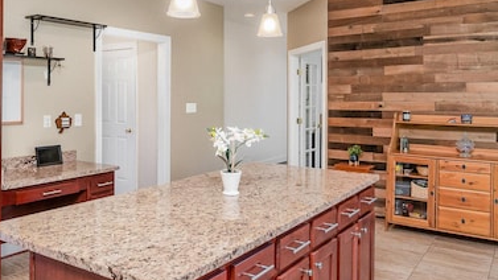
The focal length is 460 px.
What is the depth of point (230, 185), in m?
2.373
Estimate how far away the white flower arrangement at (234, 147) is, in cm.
237.9
